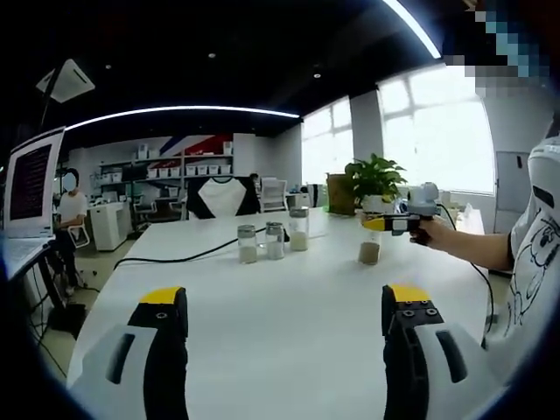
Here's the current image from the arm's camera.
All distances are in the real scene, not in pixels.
Measured point to point, point (260, 122) and point (364, 312) are 577 cm apart.
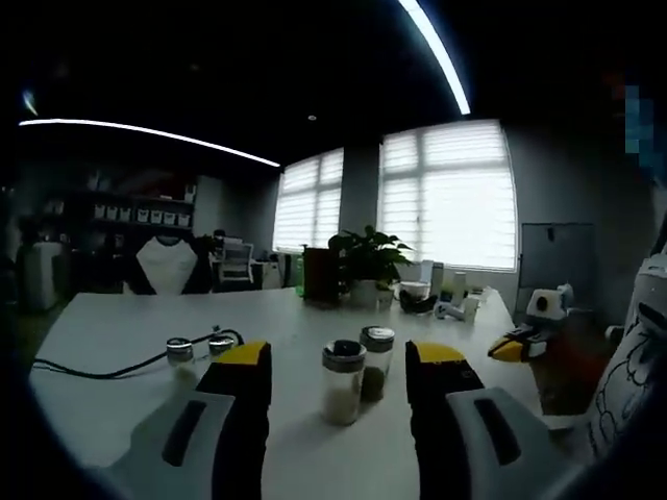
Measured point to point, point (300, 328) and point (405, 144) are 280 cm apart.
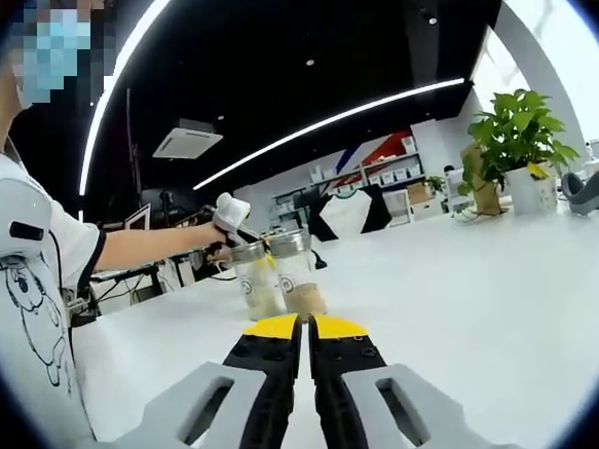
Measured point to point, point (349, 214) and point (251, 193) are 471 cm apart.
